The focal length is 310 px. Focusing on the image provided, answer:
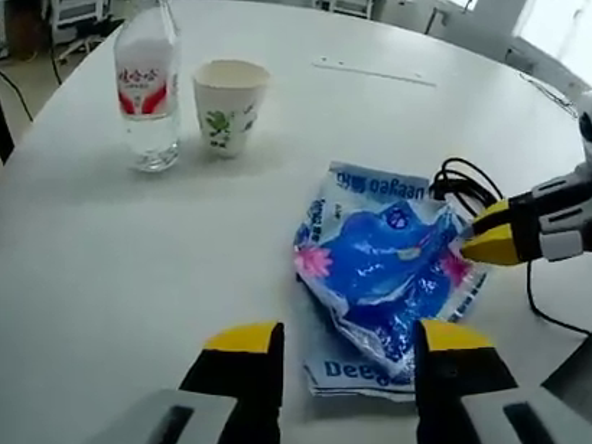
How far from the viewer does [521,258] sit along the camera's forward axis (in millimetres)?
172

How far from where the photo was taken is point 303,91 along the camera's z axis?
42.2 cm

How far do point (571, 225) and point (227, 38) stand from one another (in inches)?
25.49

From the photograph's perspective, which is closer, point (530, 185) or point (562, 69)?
point (530, 185)

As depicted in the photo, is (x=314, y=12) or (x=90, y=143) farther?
(x=314, y=12)

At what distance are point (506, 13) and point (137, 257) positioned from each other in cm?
342.9

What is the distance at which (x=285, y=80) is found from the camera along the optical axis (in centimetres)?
43.9

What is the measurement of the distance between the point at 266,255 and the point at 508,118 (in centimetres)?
67.4

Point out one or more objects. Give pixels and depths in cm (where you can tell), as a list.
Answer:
- paper cup (230, 104): 24.7 cm
- round white table (96, 267): 19.5 cm
- water bottle (150, 78)

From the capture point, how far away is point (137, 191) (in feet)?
0.820

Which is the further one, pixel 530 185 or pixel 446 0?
pixel 446 0

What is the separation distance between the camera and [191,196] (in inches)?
10.12

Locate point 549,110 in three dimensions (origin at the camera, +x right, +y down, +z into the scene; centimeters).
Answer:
(95.0, -41.2, 80.2)

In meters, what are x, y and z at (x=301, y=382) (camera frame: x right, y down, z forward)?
(-0.001, 0.101, 0.173)

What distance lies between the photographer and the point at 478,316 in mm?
217

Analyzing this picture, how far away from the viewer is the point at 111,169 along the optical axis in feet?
0.851

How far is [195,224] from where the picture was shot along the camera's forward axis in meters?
0.240

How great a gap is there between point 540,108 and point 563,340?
0.966 meters
